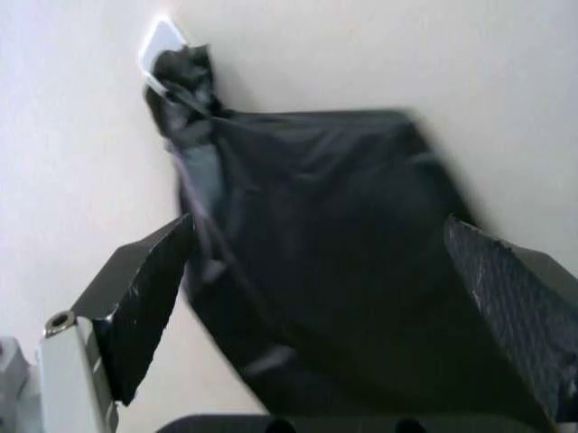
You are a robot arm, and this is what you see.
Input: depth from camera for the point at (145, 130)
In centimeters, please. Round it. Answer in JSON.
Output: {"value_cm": 32}
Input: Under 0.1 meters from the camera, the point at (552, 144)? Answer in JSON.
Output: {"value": false}
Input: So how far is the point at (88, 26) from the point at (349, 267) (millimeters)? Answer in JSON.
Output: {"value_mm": 312}
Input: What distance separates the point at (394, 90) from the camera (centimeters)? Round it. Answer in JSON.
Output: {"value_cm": 24}
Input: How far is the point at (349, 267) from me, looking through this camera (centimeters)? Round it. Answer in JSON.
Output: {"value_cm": 28}
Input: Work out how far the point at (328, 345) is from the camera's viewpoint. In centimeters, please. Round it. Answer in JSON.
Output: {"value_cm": 30}
